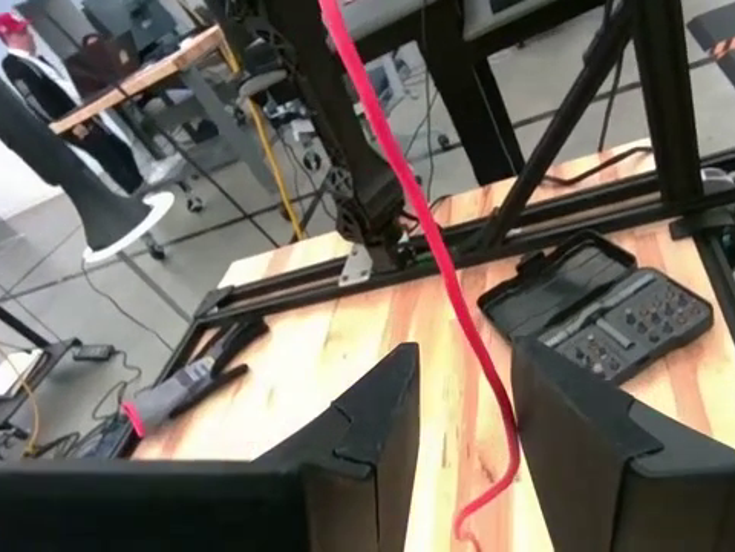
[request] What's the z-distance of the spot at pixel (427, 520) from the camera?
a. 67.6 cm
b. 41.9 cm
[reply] b.
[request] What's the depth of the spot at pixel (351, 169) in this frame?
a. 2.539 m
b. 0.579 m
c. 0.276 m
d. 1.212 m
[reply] b.
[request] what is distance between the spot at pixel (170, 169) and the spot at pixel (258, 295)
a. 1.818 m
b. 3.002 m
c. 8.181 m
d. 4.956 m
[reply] b.
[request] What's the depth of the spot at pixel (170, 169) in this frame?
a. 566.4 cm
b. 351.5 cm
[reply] b.
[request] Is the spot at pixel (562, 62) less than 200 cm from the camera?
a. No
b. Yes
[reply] a.
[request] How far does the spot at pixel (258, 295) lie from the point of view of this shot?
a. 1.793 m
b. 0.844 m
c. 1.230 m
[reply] b.
